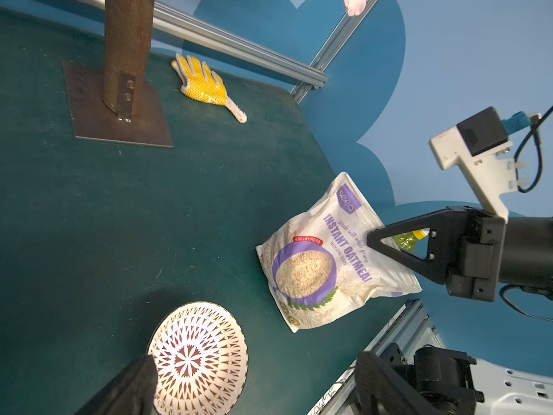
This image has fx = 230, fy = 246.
Relative to the camera, the spot at (299, 180) sits at a depth of 594 mm.
The spot at (458, 267) and the spot at (375, 21) differ in depth, and the closer of them is the spot at (458, 267).
The spot at (228, 28) has a depth from the camera of 544 mm.
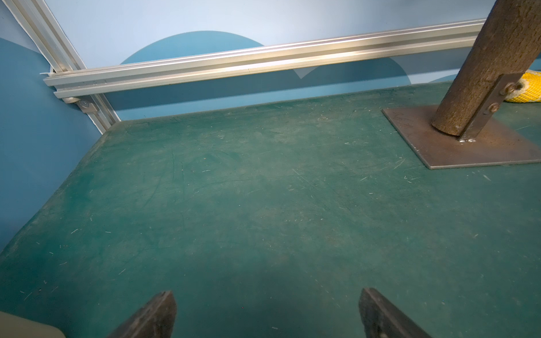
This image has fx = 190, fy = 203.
Relative to the camera, the spot at (465, 256) sits at a depth of 166 mm.
The spot at (277, 180) and the spot at (95, 323) differ in depth, and the closer of them is the spot at (95, 323).
The spot at (183, 301) has a depth from the camera of 153 mm.
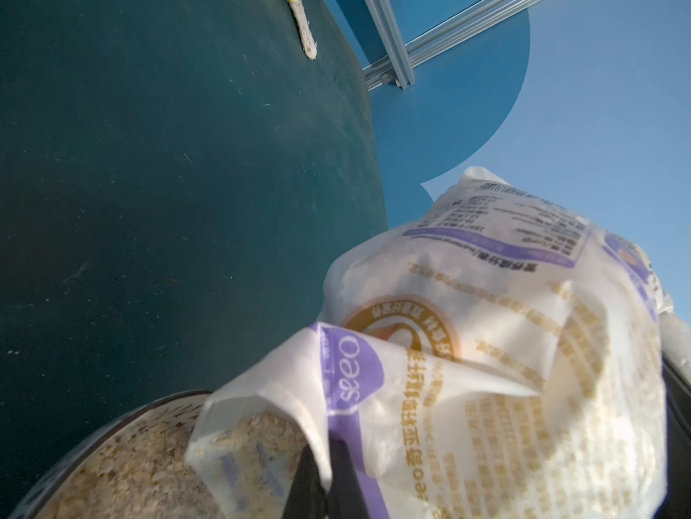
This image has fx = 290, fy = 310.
Relative to the camera, the spot at (70, 396) sits at a depth of 111 mm.
The spot at (447, 56) and the spot at (33, 248) differ in depth, and the closer of them is the spot at (33, 248).
The spot at (426, 468) has a depth from the camera of 85 mm.
